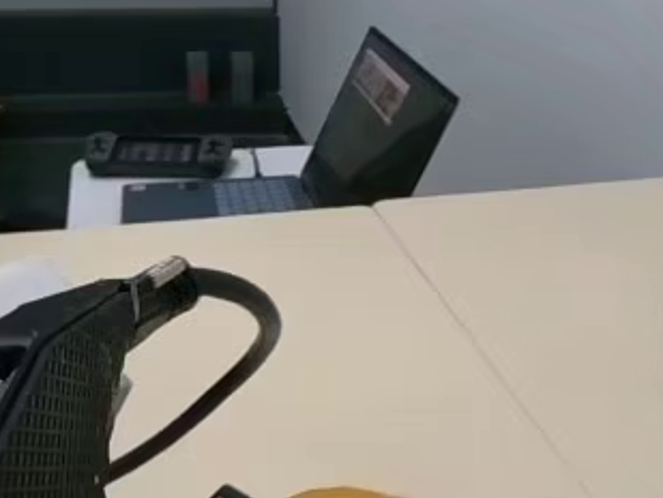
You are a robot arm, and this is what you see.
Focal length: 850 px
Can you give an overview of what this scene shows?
The view looks across a pale tabletop with a seam running over it, towards an open laptop and a dark handheld controller-like device on a lower white surface behind. A black textured part with a thick curved cable is at the left in the foreground. A plain grey wall fills the upper right, and the edge of something yellowish-orange shows at the bottom.
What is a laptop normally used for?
It is used for computing tasks such as typing, browsing and running programs.
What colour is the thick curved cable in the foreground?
Black
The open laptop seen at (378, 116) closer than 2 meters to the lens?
Yep
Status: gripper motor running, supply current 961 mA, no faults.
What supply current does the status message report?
The reported supply current is 961 mA.
